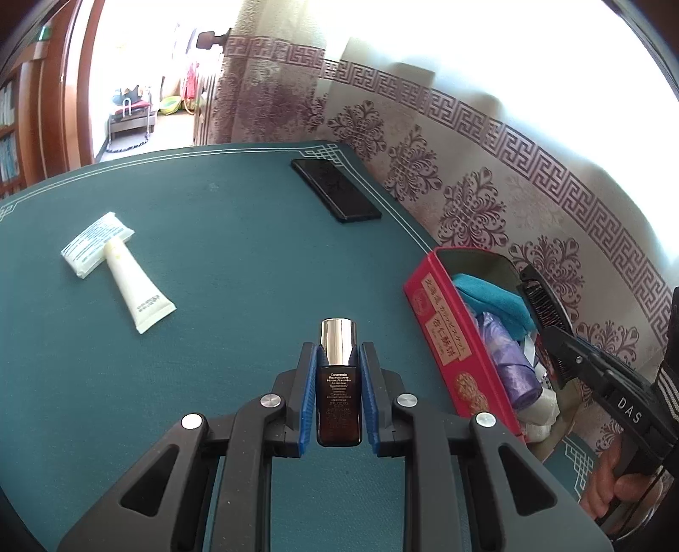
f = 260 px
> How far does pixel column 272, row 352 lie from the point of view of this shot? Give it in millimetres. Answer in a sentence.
Relative to the camera, pixel column 272, row 352 sits at a depth of 198 mm.
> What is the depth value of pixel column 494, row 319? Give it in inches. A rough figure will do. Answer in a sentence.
Relative to the camera, pixel column 494, row 319 sits at a depth of 9 in.
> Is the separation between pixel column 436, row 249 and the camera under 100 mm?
No
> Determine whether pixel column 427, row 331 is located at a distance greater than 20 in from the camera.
No
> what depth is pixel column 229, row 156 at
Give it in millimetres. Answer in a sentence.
Pixel column 229, row 156 sits 369 mm from the camera.
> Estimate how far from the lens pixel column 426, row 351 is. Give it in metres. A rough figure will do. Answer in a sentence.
The distance from the camera to pixel column 426, row 351 is 0.25 m.
